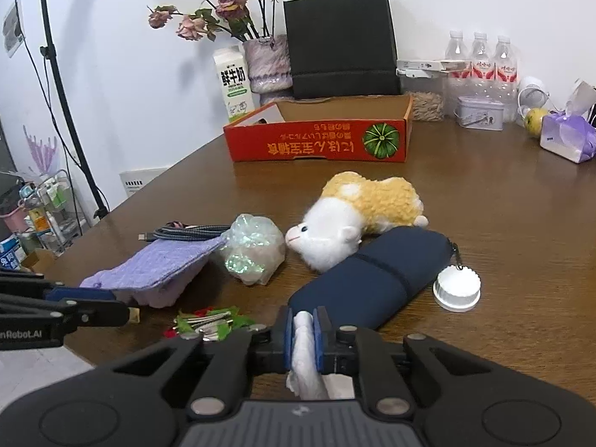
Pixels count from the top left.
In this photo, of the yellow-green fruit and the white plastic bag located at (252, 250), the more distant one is the yellow-green fruit.
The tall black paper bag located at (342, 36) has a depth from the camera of 60.5 cm.
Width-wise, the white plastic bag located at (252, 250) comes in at 5.6 cm.
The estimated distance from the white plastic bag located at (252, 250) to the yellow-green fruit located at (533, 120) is 63.3 cm.
